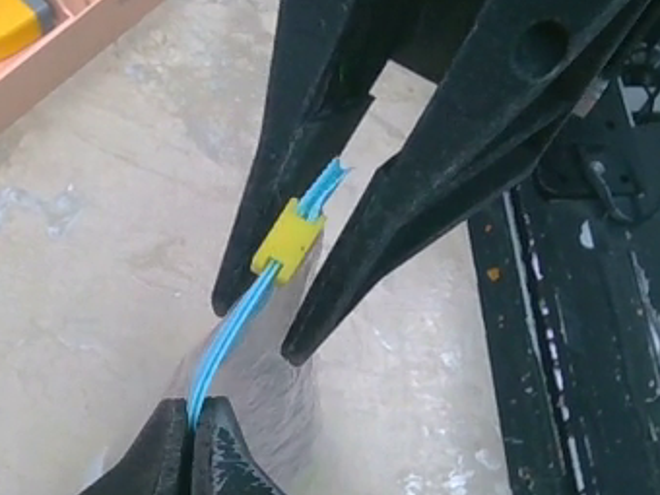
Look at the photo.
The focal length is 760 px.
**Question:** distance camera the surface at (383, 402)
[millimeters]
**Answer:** 419

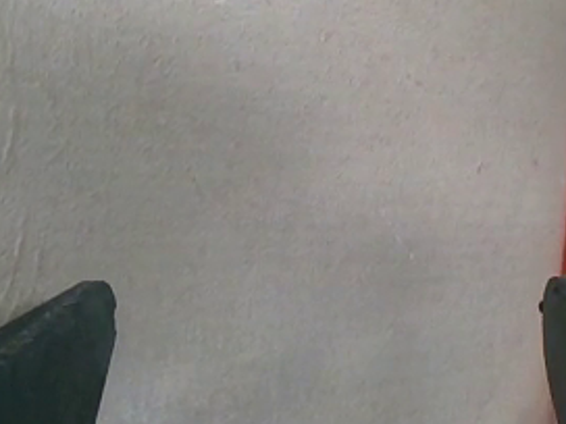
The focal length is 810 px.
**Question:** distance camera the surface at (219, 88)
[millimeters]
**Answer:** 174

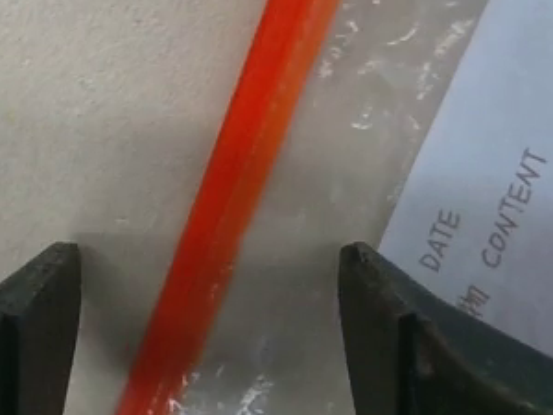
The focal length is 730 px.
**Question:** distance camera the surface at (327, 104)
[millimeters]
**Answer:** 147

